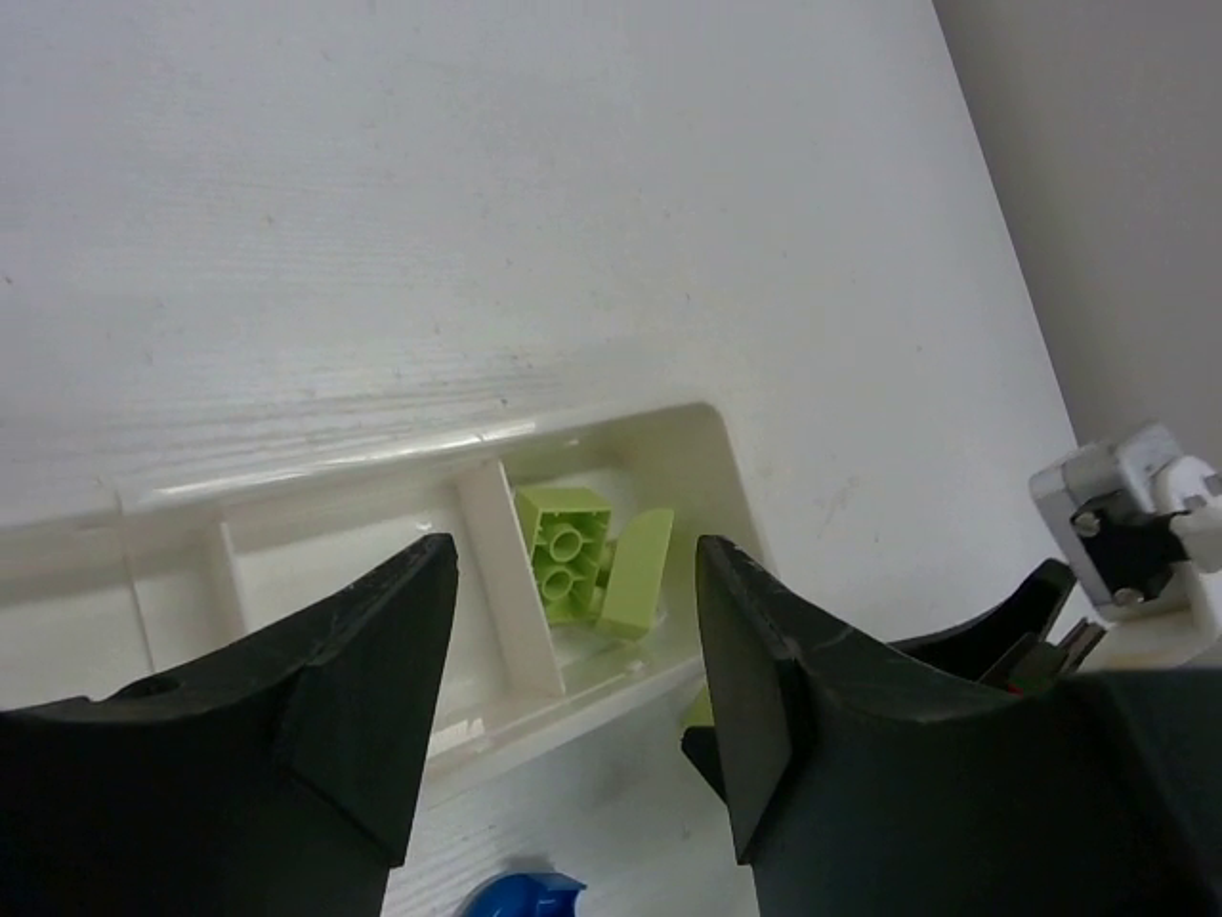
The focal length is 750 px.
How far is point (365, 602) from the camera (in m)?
0.104
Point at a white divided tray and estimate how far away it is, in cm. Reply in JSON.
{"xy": [121, 597], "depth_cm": 21.7}
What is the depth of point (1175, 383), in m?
0.557
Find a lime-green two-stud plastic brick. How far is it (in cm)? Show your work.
Pixel: (562, 520)
Edges: (563, 488), (563, 623)
Size in the image = 623 - 488 = 135 px
Real size ~ 5.2 cm
Depth = focal length * real size / size in the image = 750 * 5.2 / 135 = 28.9 cm
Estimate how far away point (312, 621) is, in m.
0.097
